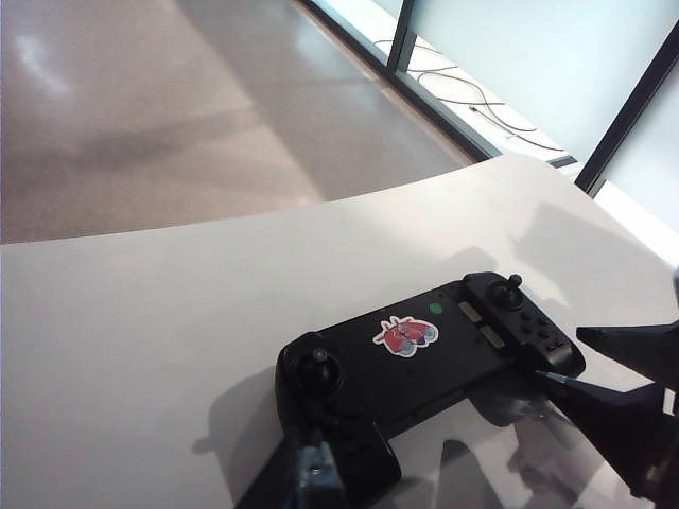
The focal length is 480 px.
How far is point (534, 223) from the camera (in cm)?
53.7
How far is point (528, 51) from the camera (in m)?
1.622
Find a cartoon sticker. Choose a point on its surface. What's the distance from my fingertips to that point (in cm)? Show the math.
Where the fingertips would meet: pixel (301, 448), depth ≈ 9.5 cm
Cartoon sticker: pixel (404, 334), depth ≈ 35.3 cm
Forward = object depth - fingertip depth = 35.3 - 9.5 = 25.8 cm
Right of the fingertips ≈ 5.0 cm
Down from the fingertips ≈ 2.0 cm
Total distance = sqrt(forward^2 + right^2 + down^2) = sqrt(25.8^2 + 5.0^2 + 2.0^2) = 26.4 cm
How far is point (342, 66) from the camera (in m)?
2.292
